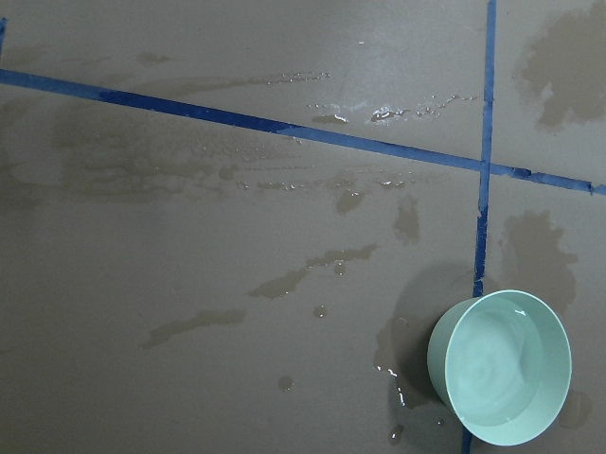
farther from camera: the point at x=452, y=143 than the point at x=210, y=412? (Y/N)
Y.

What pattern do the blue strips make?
The blue strips cross each other to form a grid-like pattern.

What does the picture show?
A mint-green bowl holding clear liquid sits on a grey-brown surface marked with blue tape and scattered with wet patches and droplets.

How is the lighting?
The lighting is rather dim, with the left side darker than the right.

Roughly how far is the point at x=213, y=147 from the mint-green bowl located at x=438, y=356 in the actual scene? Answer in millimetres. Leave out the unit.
238

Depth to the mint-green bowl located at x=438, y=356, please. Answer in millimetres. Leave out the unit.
345

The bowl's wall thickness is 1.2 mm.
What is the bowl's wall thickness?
The bowl's wall thickness is 1.2 mm.

